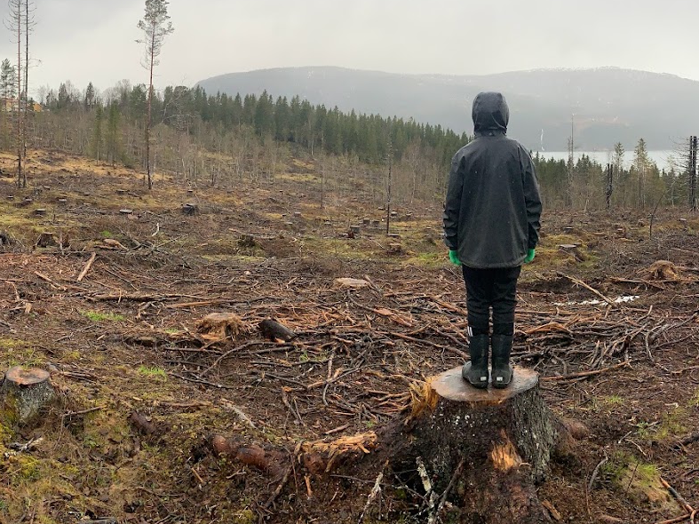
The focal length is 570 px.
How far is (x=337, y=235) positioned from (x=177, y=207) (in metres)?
10.5

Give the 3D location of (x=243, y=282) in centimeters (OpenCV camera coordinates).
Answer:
(-253, 48, 1360)

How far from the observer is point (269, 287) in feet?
42.7

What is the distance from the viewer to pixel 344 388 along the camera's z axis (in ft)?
23.2

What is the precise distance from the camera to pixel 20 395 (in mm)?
5138

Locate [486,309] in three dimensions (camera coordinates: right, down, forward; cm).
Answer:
(111, 38, 473)

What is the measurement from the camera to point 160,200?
3489cm

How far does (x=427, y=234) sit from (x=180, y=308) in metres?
19.4

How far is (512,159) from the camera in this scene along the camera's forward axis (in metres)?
4.45

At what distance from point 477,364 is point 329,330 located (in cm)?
459

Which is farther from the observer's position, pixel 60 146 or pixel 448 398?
pixel 60 146

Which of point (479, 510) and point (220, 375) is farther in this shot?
point (220, 375)

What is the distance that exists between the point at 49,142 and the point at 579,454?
266ft

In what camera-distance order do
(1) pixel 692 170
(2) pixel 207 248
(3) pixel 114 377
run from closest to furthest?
(3) pixel 114 377 → (2) pixel 207 248 → (1) pixel 692 170

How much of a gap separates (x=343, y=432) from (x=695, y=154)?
60.0 m

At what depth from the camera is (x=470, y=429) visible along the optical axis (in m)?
4.41

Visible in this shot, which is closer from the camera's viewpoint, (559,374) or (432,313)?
(559,374)

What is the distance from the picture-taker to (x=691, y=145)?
5016cm

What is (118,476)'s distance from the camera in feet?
16.0

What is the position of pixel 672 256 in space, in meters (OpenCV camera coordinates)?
(10.78, -0.23, 19.51)

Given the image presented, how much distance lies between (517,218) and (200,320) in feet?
19.5

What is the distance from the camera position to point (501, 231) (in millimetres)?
4407

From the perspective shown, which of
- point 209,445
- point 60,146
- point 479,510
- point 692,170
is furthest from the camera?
point 60,146
